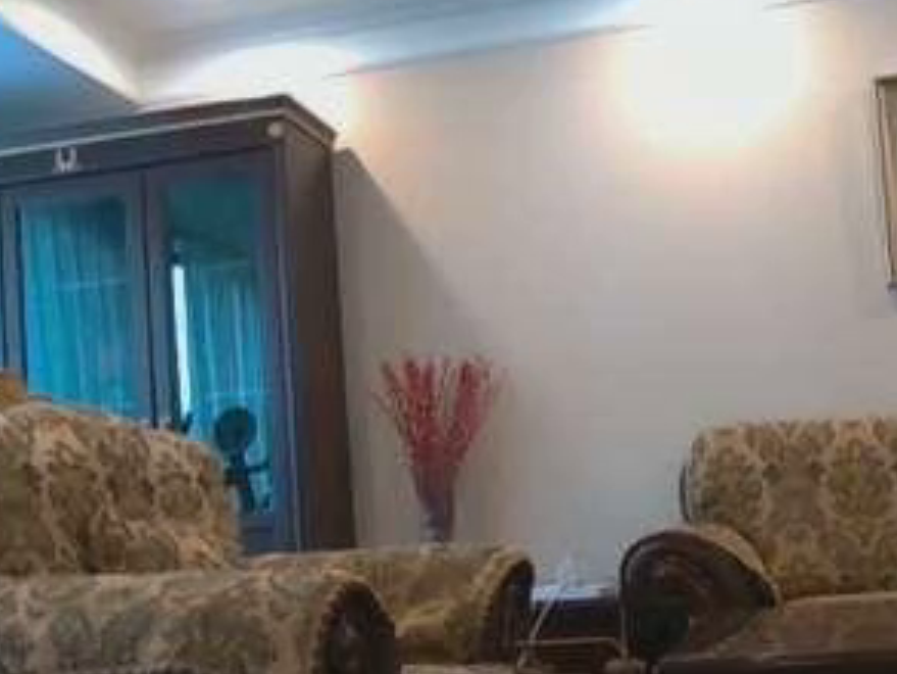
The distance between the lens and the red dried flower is 152.3 inches.
